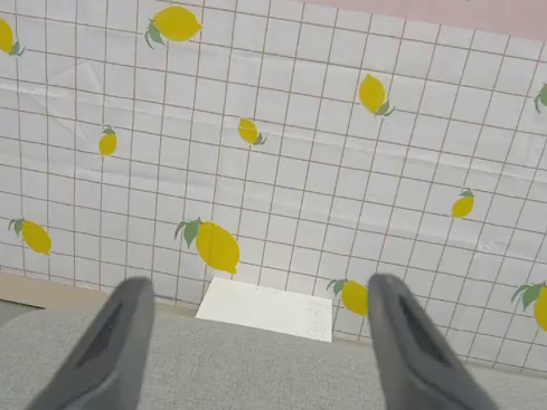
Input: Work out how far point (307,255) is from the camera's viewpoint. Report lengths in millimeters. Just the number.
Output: 916
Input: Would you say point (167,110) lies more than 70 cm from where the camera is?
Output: Yes
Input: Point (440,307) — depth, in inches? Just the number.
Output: 36.3
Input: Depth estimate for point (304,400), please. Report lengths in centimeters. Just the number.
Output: 36.8
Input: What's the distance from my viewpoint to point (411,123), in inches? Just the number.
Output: 32.9
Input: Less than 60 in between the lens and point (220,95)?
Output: Yes
